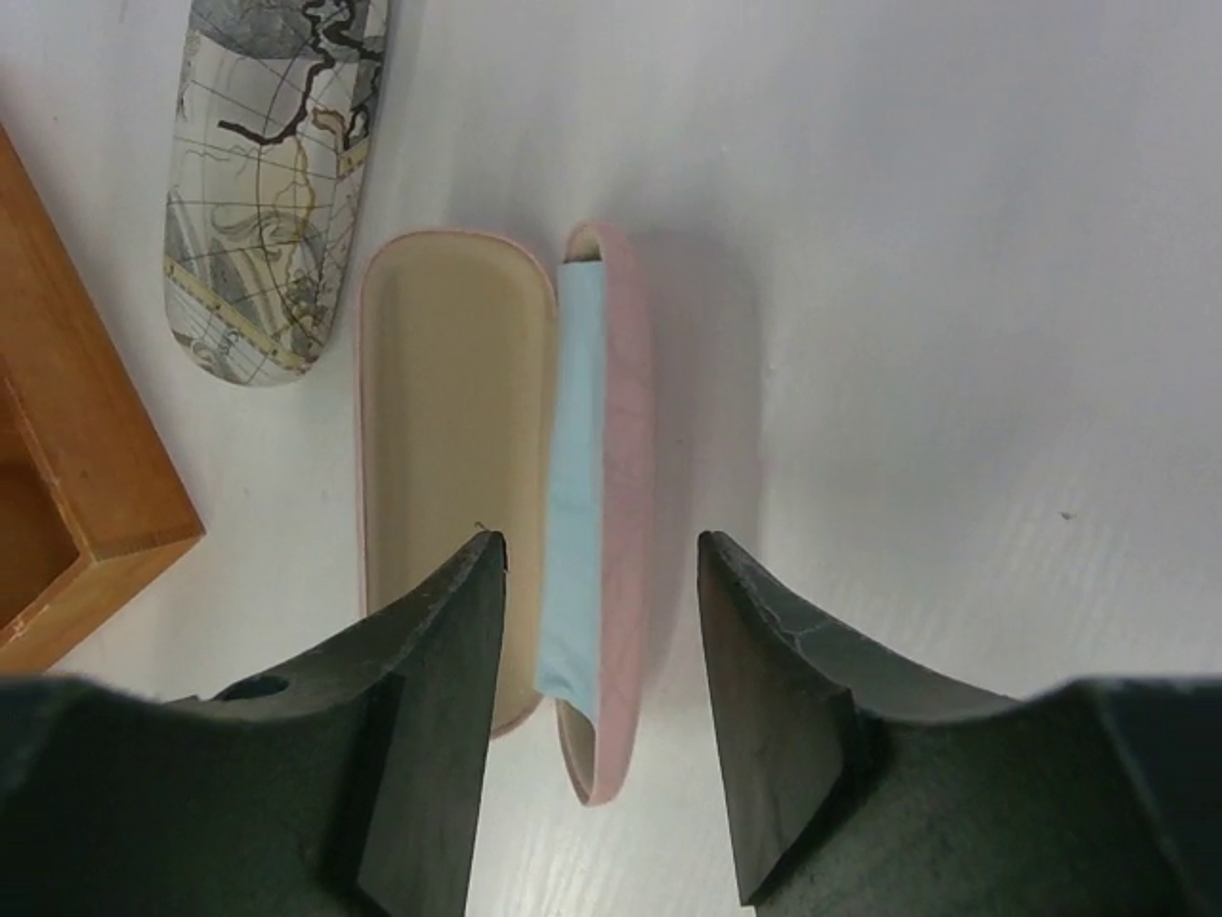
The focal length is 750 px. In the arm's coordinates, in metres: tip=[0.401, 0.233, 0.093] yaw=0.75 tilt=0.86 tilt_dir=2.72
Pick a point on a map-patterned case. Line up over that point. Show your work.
Map-patterned case: at (281, 75)
Where the gripper would land: (714, 490)
Gap right in the picture ≈ -0.128 m
Gap up in the picture ≈ 0.126 m
Picture right, in the arm's axes = (cos(yaw), sin(yaw)) = (cos(0.75), sin(0.75)) = (0.732, 0.682)
Picture up, in the arm's axes = (-sin(yaw), cos(yaw)) = (-0.682, 0.732)
Move = gap right × picture right + gap up × picture up = -0.128 × (0.732, 0.682) + 0.126 × (-0.682, 0.732) = (-0.180, 0.005) m
Goal = tip + move = (0.401, 0.233) + (-0.180, 0.005) = (0.221, 0.238) m
Distance to move = √((-0.180)² + 0.005²) = 0.180 m
Lined up before the move (within 0.02 m)? 0.180 ≥ 0.02, so no
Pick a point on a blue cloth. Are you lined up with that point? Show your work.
Blue cloth: at (566, 677)
Where the gripper would land: (714, 490)
Gap right in the picture ≈ -0.040 m
Gap up in the picture ≈ -0.058 m
Picture right, in the arm's axes = (cos(yaw), sin(yaw)) = (cos(0.75), sin(0.75)) = (0.732, 0.682)
Picture up, in the arm's axes = (-sin(yaw), cos(yaw)) = (-0.682, 0.732)
Move = gap right × picture right + gap up × picture up = -0.040 × (0.732, 0.682) + (-0.058) × (-0.682, 0.732) = (0.010, -0.070) m
Goal = tip + move = (0.401, 0.233) + (0.010, -0.070) = (0.411, 0.163) m
Distance to move = √(0.010² + (-0.070)²) = 0.071 m
Lined up (within 0.02 m)? 0.071 ≥ 0.02, so no
